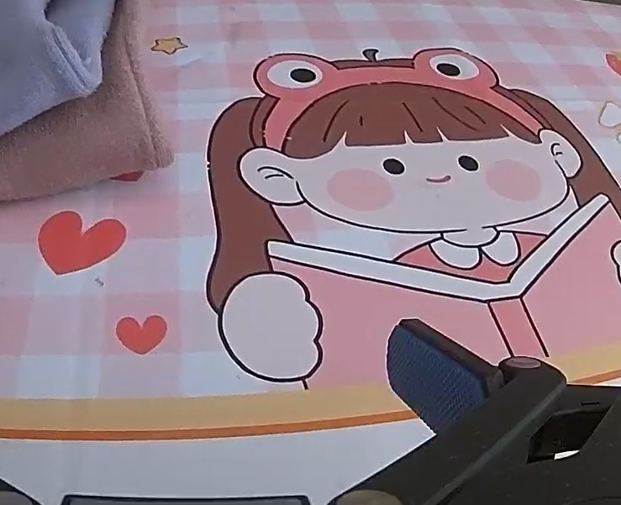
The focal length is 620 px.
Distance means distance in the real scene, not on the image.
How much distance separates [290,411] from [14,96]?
142mm

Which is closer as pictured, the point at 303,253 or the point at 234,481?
the point at 234,481

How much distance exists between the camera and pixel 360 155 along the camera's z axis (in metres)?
0.277

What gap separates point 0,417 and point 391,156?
0.633 ft

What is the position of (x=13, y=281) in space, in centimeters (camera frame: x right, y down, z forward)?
(-10.5, 1.2, 20.7)

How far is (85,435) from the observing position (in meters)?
0.170

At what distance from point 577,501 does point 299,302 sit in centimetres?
15.9

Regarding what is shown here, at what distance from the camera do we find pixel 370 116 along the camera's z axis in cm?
29.9

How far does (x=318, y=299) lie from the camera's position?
21.8 cm

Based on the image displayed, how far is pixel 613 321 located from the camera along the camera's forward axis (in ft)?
0.726

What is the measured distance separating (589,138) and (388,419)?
0.667 ft

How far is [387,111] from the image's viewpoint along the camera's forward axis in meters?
0.304

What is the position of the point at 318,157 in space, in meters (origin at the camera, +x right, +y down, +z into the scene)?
(0.004, -0.041, 0.273)

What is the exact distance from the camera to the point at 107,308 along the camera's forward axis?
205 millimetres

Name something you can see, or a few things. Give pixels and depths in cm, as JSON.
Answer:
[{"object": "cartoon girl", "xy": [431, 203], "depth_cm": 25.8}]

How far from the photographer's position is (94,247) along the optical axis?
8.76 inches

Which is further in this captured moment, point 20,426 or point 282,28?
point 282,28

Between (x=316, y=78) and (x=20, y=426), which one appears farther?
(x=316, y=78)
